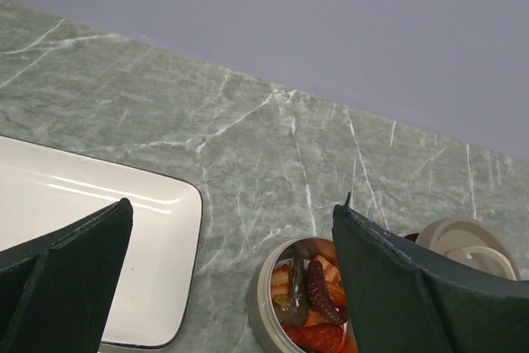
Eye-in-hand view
If you push the beige lid toward the centre of the photo, on which side of it are you, right or left? -> right
Is the beige lid closer to the left or right edge of the photo? -> right
